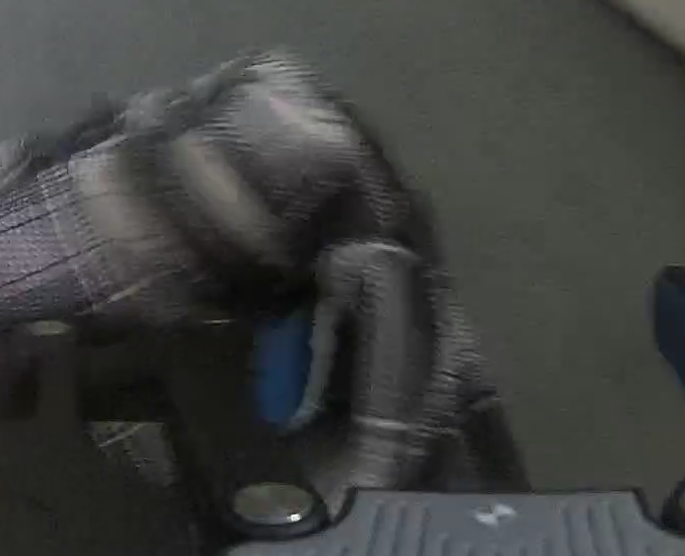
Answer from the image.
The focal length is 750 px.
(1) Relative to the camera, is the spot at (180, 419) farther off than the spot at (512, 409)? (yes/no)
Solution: No
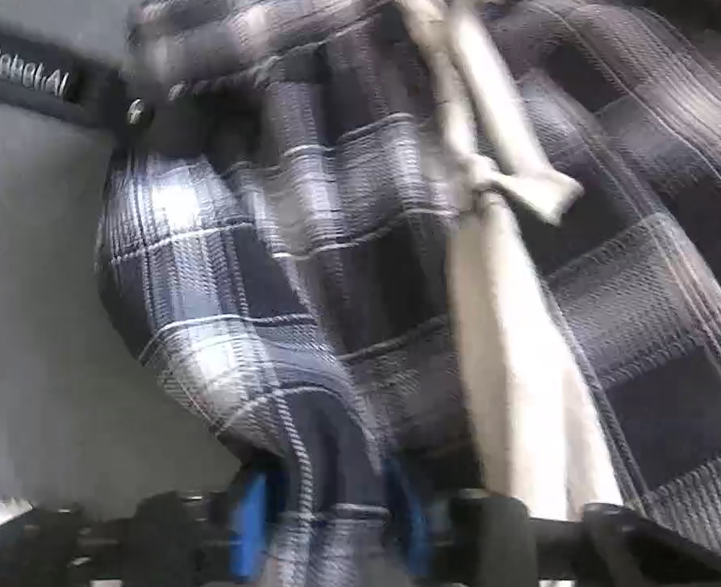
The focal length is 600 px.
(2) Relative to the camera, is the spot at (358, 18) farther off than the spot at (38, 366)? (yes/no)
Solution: No
